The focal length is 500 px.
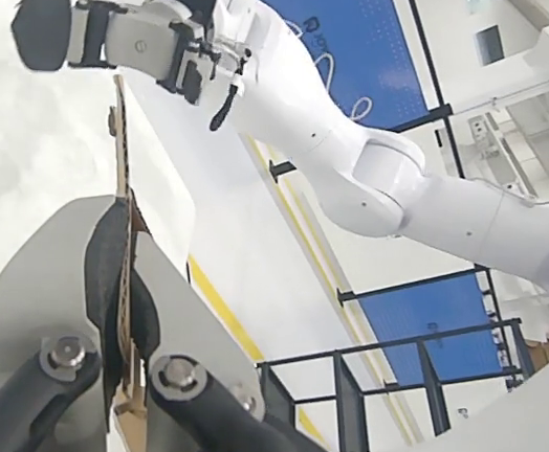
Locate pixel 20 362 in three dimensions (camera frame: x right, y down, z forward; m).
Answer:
(-0.046, 0.026, 0.084)

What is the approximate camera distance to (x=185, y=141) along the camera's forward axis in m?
2.494

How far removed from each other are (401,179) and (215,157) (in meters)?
2.273

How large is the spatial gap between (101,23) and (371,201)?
1.239 feet

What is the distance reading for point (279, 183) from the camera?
12.401ft

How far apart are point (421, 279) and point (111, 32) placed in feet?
13.323

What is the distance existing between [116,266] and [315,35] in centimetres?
319.0

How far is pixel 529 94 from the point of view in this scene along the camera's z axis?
18.896ft

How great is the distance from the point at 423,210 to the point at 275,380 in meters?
2.017

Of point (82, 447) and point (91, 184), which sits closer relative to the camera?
point (82, 447)

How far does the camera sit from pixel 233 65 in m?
0.448

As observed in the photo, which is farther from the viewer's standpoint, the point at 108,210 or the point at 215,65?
the point at 215,65

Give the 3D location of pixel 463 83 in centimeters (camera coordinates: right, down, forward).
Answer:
(191.0, -147.9, 588.9)

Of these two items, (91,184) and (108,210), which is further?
(91,184)

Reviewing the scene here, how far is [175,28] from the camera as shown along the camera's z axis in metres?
0.364

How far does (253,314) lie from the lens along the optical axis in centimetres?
264.5

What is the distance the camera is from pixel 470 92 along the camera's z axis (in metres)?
5.847

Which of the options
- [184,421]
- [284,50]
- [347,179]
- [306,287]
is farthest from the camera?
[306,287]

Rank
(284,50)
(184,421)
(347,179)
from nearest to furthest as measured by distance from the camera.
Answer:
(184,421) < (284,50) < (347,179)

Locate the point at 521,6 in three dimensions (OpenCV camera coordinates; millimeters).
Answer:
(2460, -2228, 5867)

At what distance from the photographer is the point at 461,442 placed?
0.547 m

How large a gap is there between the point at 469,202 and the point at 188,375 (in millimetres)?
592

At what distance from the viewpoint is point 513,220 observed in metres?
0.626
